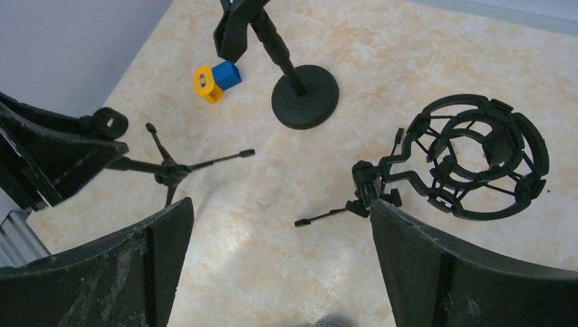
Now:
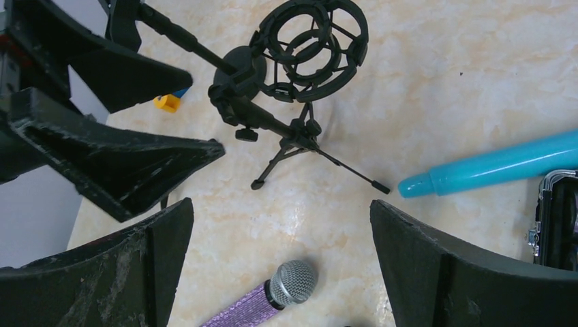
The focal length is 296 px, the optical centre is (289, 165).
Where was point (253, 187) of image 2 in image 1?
[297, 224]
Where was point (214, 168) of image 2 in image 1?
[251, 184]
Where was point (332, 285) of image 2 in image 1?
out of view
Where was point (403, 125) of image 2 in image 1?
hidden
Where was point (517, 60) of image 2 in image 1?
out of view
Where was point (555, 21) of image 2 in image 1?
out of view
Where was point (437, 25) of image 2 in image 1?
hidden
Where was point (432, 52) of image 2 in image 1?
hidden
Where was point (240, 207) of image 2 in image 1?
[273, 238]
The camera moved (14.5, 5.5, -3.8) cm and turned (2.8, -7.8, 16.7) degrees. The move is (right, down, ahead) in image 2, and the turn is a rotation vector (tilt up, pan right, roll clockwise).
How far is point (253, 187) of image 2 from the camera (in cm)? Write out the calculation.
Match in image 1: (297, 224)
Lens distortion: small
Without the rotation = (297, 224) rotated by (-2.8, 7.8, -16.7) degrees = (357, 229)
Disparity in x = 357 - 253 = 104 px
Pixels from centre = 357 - 289 = 68 px
Depth = (focal length * move right - pixels from centre * move ahead) / disparity = (296 * 14.5 - 68 * (-3.8)) / 104 = (4292 - (-258.4)) / 104 = 4550.4 / 104 = 43.8 cm
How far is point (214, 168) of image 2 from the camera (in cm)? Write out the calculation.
Match in image 1: (251, 184)
Lens distortion: small
Without the rotation = (251, 184) rotated by (-2.8, 7.8, -16.7) degrees = (300, 203)
Disparity in x = 300 - 214 = 86 px
Pixels from centre = 300 - 289 = 11 px
Depth = (focal length * move right - pixels from centre * move ahead) / disparity = (296 * 14.5 - 11 * (-3.8)) / 86 = (4292 - (-41.8)) / 86 = 4333.8 / 86 = 50.4 cm
